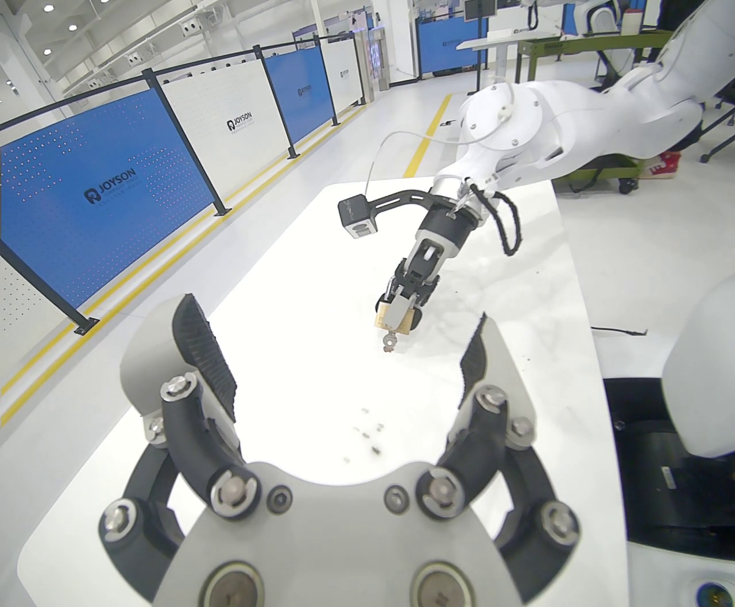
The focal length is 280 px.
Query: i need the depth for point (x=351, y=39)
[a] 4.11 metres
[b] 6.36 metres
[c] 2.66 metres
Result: a
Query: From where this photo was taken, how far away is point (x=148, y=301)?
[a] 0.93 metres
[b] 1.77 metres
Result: b
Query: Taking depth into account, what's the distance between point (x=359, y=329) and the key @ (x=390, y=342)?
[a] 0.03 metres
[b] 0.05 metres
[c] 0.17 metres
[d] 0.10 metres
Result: b
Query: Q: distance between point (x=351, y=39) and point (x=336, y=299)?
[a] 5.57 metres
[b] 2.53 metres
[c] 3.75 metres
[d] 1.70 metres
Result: a
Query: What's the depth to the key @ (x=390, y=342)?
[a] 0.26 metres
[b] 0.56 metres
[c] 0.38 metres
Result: c
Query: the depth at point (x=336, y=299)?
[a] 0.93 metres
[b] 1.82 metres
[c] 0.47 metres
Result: c
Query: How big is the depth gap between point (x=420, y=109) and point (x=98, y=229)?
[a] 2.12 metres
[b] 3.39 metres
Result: a
